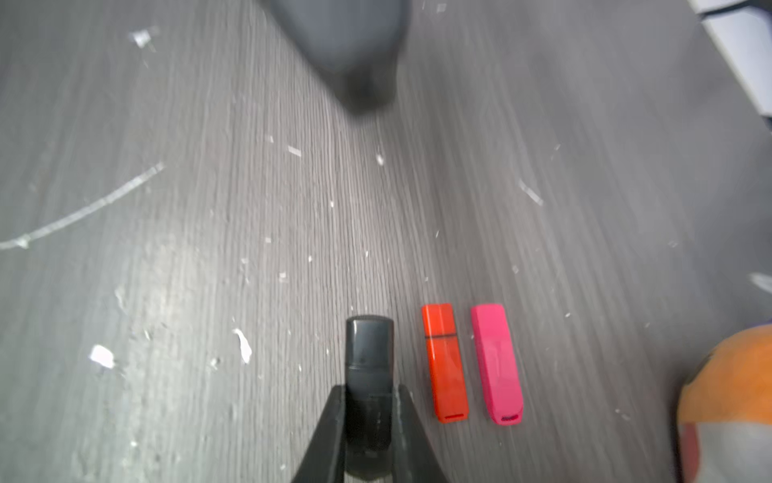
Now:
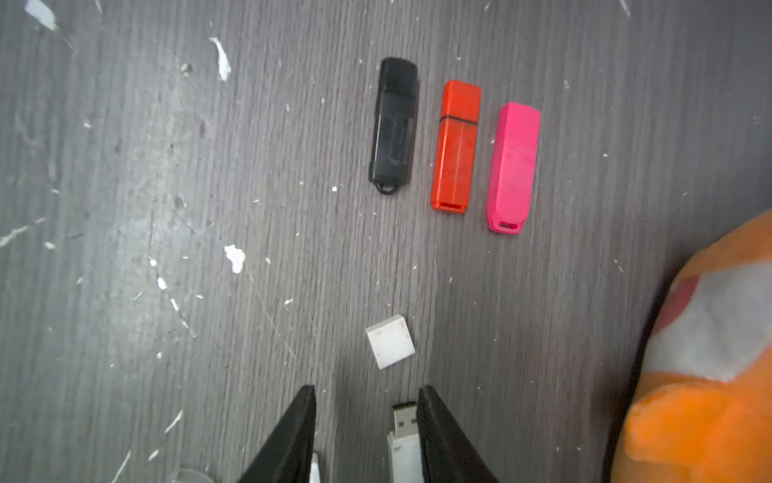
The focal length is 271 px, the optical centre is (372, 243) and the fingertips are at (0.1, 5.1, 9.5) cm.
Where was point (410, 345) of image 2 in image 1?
out of view
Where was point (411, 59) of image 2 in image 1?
[390, 296]
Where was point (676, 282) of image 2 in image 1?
[680, 425]
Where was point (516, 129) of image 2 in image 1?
[489, 327]
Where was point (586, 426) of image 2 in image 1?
out of view
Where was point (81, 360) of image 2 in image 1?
out of view
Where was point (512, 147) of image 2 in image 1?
[491, 345]
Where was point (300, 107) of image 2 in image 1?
[310, 363]
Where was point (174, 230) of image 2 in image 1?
out of view
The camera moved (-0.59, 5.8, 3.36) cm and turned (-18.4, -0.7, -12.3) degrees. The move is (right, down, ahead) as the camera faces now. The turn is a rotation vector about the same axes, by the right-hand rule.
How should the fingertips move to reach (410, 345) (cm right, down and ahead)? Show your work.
In image 1: out of view, so can't triangulate
Depth: about 11.9 cm
Right of the camera: about 1.7 cm
Down from the camera: about 4.2 cm
From the fingertips = (right, down, depth) - fingertips = (1.7, 4.2, 11.9) - (0.1, 5.1, 9.5) = (1.6, -0.9, 2.4) cm
Would the fingertips close on that exact spot? no
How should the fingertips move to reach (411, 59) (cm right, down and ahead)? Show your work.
In image 1: (390, 296)
Lens distortion: small, but non-square pixels can throw off triangulation
Depth: about 12.7 cm
Right of the camera: about 1.9 cm
Down from the camera: about -8.1 cm
From the fingertips = (right, down, depth) - fingertips = (1.9, -8.1, 12.7) - (0.1, 5.1, 9.5) = (1.8, -13.2, 3.2) cm
Would the fingertips close on that exact spot? no
